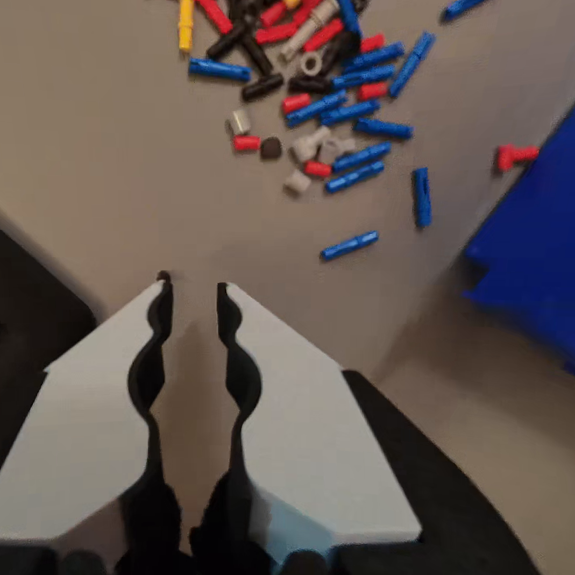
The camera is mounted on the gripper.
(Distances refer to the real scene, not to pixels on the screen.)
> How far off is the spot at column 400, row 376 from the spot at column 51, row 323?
165 millimeters.
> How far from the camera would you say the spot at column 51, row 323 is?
159 millimeters.
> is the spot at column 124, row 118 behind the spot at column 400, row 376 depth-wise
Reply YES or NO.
NO.
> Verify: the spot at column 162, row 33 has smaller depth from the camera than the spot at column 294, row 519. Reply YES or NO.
NO.
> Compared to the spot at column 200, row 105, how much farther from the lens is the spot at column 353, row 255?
29 millimeters.
